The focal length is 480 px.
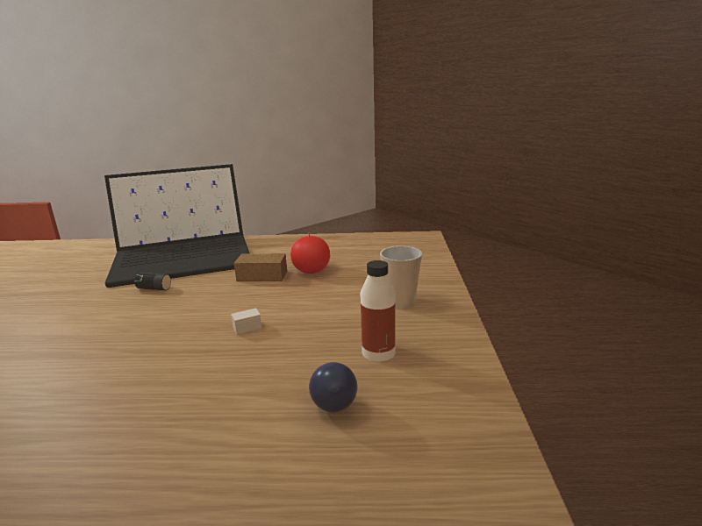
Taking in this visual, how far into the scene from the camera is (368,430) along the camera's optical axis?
0.570 metres

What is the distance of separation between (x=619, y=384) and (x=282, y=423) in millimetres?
1853

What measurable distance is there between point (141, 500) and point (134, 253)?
2.489 feet

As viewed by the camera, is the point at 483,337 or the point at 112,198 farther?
the point at 112,198

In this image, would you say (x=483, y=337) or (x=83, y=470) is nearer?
(x=83, y=470)

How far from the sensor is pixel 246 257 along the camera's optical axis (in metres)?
1.006

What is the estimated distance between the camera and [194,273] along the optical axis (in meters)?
1.029

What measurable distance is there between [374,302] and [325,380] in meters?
0.141

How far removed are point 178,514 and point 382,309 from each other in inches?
13.61

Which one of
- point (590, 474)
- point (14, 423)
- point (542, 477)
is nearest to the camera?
point (542, 477)

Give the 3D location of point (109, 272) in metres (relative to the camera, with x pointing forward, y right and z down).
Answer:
(1.036, -0.525, 0.020)

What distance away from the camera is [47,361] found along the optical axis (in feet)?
2.413

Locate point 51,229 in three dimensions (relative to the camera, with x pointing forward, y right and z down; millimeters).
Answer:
(2397, -1505, -170)

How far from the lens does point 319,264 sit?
3.237ft

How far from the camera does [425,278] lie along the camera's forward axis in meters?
0.975

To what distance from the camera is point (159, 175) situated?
46.51 inches

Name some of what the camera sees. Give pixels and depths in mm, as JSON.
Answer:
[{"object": "cup", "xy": [403, 273], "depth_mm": 817}, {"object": "laptop", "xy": [174, 223], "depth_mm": 1191}, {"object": "battery", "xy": [153, 281], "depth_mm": 949}, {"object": "box", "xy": [261, 267], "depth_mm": 978}]

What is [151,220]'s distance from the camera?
1177 mm
